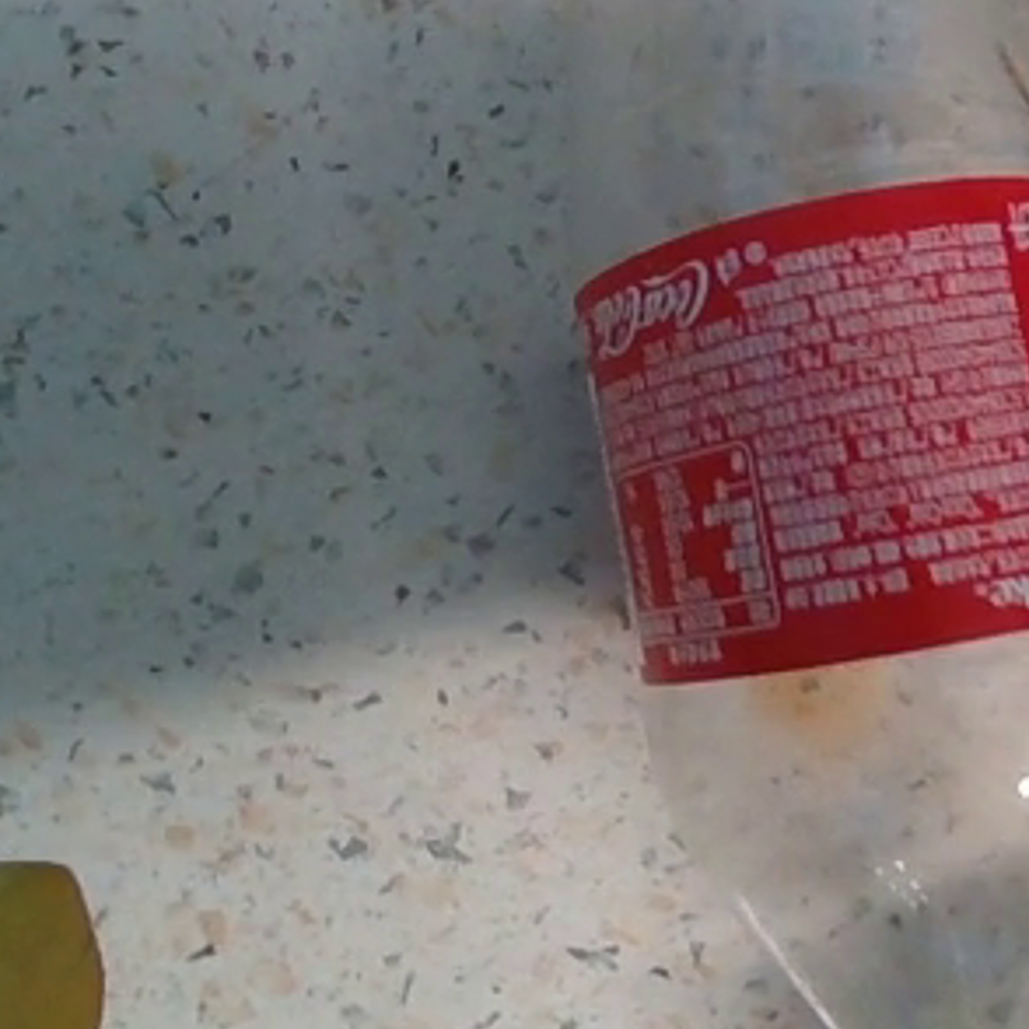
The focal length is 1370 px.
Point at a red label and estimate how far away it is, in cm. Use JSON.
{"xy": [869, 397], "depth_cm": 13.3}
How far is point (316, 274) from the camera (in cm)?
17.6
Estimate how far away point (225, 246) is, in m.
0.173
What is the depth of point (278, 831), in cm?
16.5
